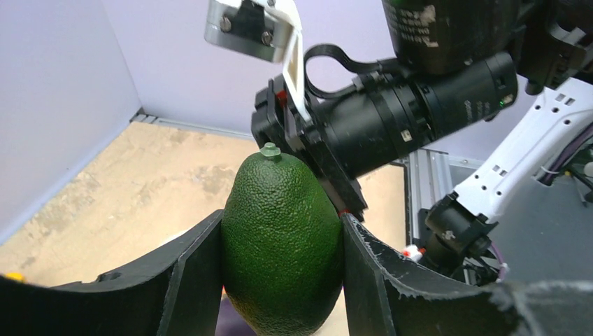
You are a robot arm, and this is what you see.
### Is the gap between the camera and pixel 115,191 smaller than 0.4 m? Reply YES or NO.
NO

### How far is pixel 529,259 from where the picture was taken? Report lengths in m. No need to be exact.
approximately 0.53 m

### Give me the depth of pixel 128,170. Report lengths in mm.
approximately 665 mm

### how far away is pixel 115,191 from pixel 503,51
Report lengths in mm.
approximately 687 mm

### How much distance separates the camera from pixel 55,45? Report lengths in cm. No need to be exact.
approximately 58 cm

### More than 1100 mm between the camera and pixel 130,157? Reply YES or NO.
NO

